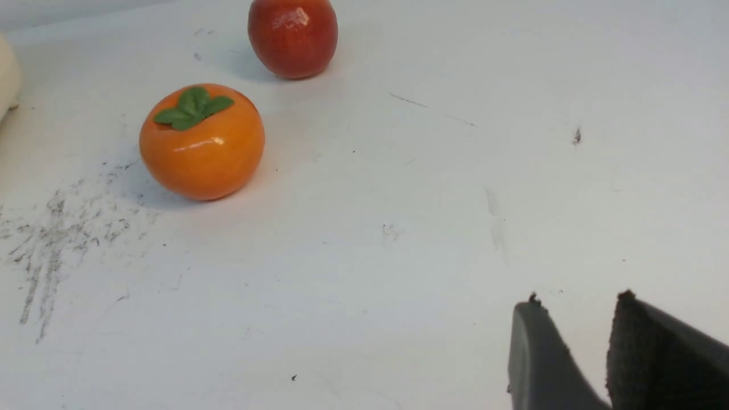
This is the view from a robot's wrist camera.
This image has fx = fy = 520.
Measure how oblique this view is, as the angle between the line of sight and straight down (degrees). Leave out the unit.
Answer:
49
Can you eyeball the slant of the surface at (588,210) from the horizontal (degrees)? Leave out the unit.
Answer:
0
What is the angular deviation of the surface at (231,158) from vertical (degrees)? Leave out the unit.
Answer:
9
